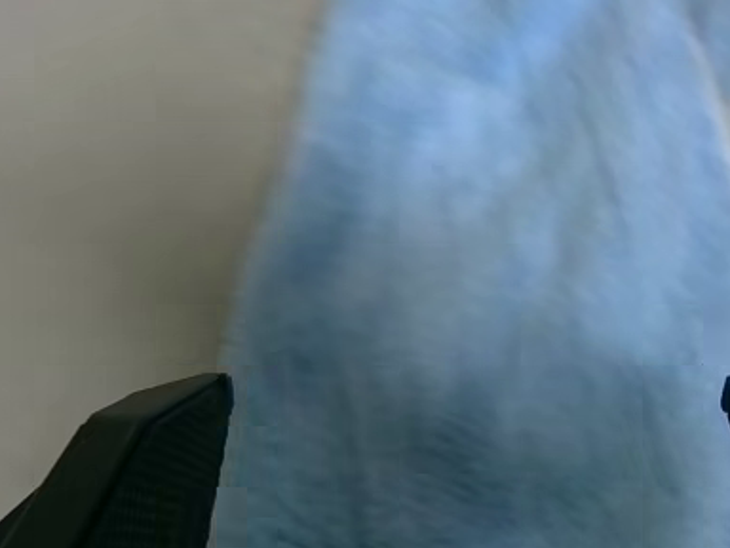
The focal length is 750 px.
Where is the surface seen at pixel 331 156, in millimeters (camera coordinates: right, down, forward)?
(-7, -25, 167)

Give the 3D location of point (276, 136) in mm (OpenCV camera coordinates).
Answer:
(-20, -31, 172)

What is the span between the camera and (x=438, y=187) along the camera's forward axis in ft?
0.528

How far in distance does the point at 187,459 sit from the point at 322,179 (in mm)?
91

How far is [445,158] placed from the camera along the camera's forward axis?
16.5 centimetres

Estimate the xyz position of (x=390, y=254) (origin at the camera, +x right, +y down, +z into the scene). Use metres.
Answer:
(0.005, -0.004, 0.153)

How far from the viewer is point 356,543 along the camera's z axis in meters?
0.110

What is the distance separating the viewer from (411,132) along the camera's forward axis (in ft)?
0.553

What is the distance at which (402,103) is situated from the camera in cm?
17.2

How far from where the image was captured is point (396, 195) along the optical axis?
0.161 metres

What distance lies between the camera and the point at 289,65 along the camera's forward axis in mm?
181

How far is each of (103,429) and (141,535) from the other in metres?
0.012

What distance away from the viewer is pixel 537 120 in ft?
0.557

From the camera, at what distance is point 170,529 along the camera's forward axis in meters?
0.078
